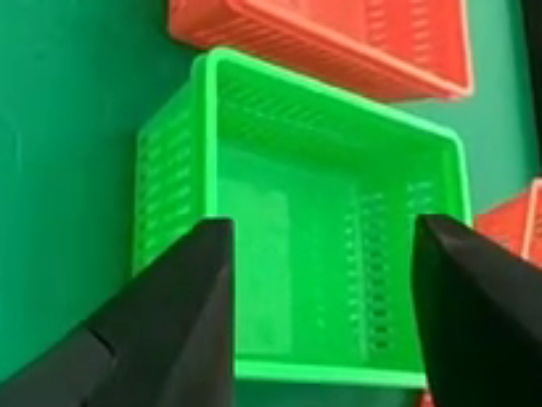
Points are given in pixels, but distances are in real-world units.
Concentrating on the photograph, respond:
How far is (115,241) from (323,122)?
9.7cm

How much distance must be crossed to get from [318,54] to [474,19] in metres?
0.231

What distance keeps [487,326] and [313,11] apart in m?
0.355

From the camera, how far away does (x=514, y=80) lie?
569 mm

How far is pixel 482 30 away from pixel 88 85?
12.35 inches

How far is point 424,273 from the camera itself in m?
0.101

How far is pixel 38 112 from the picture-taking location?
316 mm

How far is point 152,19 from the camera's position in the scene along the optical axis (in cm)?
36.4

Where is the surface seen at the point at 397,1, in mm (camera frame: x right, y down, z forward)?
(65, -104, 433)

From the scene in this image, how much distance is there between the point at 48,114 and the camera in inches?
12.58

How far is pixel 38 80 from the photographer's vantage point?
1.044 feet

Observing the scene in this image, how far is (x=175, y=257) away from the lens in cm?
9.1

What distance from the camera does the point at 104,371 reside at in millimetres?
67

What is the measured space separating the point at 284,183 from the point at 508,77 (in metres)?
0.244

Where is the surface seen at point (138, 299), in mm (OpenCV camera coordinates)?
(-12, 9, 81)

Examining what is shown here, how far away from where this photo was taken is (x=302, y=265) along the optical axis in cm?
38.9

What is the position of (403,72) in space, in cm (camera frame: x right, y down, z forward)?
(5.8, -5.8, 37.5)
